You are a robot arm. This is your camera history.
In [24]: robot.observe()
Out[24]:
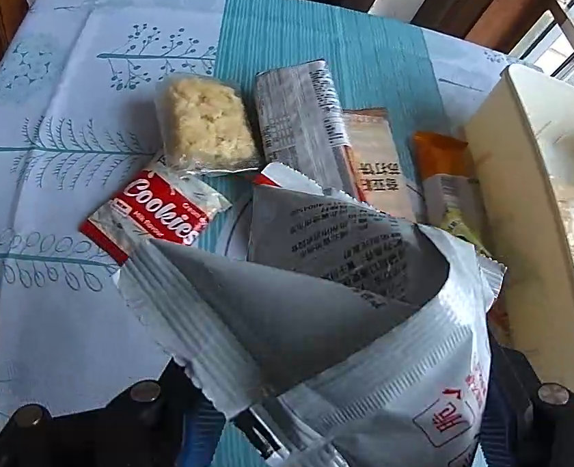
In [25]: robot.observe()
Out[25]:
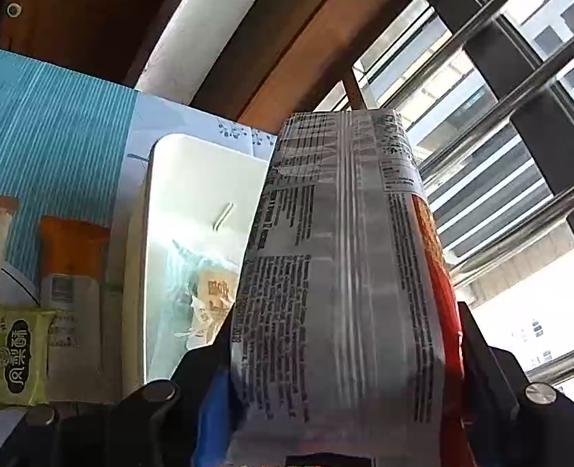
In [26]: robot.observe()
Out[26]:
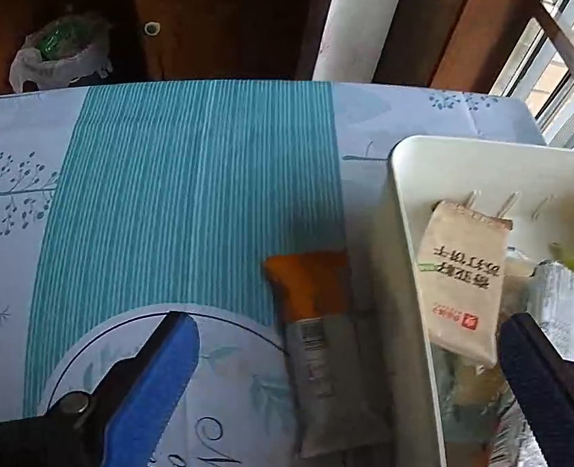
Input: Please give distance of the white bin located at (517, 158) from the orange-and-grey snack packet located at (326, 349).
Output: 7.0 inches
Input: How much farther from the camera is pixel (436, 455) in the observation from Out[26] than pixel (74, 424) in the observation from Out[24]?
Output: 3.1 inches
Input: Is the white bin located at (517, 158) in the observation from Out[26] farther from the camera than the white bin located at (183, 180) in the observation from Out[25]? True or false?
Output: false
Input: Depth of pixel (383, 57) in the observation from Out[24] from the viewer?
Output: 15.8 inches
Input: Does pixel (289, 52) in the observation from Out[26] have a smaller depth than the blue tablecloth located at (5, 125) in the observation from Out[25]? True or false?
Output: false
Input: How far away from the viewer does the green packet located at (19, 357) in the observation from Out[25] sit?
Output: 8.0 inches
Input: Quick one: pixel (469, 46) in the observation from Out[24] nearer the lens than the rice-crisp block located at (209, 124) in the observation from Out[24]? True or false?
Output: false
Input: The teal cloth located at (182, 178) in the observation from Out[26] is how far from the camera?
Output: 12.4 inches
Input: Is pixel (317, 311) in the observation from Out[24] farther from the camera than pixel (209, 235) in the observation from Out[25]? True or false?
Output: false
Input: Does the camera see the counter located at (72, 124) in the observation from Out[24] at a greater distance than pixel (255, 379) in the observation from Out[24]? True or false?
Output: true
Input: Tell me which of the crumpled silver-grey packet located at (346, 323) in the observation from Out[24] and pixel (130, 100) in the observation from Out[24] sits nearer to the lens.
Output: the crumpled silver-grey packet located at (346, 323) in the observation from Out[24]
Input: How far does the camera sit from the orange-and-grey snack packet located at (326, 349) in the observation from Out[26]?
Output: 9.6 inches
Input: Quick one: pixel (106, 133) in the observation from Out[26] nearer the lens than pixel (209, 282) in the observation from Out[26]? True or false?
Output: false
